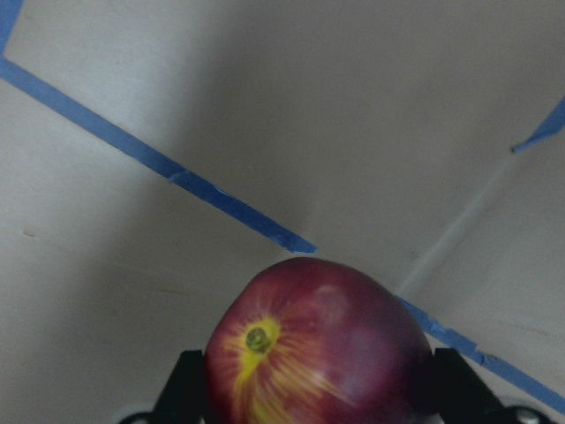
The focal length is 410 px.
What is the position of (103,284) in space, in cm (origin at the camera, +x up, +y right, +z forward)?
(-3.9, -10.0, 22.7)

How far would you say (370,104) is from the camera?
19.4 cm

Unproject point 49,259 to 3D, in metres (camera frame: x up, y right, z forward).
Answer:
(-0.025, -0.128, 0.223)

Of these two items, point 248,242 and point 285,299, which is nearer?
point 285,299

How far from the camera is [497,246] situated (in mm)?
214

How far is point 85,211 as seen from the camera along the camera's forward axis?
0.702ft

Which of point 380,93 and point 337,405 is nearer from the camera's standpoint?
point 337,405

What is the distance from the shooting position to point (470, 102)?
192 millimetres

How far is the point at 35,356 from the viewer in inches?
9.57

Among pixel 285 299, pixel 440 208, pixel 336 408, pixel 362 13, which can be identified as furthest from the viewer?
pixel 440 208

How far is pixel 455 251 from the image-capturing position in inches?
8.49

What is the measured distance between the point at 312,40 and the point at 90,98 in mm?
109

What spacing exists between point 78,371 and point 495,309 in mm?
245

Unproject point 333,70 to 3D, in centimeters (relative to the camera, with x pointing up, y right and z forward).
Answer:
(6.6, 2.2, 19.0)

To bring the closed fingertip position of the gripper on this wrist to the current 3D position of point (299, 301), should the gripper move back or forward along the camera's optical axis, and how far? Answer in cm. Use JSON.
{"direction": "back", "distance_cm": 2.4}

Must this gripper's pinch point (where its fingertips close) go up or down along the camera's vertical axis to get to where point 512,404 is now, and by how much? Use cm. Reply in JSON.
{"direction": "down", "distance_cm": 5.6}

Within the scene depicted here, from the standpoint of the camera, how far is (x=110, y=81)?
194 millimetres

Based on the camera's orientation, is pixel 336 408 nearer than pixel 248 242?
Yes

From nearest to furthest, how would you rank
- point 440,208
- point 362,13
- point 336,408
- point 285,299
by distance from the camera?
point 336,408 < point 285,299 < point 362,13 < point 440,208

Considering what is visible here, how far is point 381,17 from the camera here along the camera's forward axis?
182 mm

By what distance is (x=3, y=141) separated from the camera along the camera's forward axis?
0.204m

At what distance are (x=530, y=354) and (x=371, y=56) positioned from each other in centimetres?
18.9

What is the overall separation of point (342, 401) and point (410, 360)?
0.029 m

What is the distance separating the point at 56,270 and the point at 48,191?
0.045 metres

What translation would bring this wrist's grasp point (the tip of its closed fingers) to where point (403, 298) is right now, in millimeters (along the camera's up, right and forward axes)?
(11, 53, 65)

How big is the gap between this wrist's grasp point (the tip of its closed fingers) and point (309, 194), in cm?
8.2

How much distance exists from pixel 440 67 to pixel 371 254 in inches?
3.83
